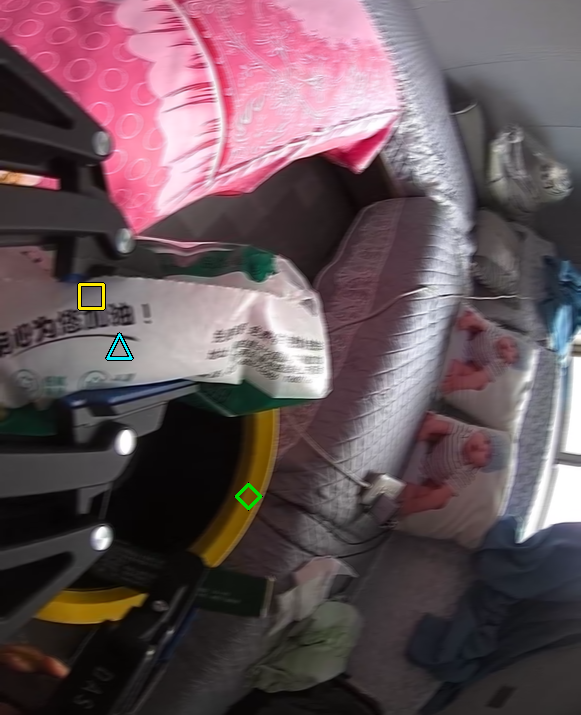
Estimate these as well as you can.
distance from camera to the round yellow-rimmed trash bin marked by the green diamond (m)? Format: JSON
{"result_m": 0.251}
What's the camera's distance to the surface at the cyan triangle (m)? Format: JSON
{"result_m": 0.077}
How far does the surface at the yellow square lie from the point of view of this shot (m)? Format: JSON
{"result_m": 0.070}
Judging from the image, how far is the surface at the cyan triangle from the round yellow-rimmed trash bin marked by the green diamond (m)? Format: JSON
{"result_m": 0.210}
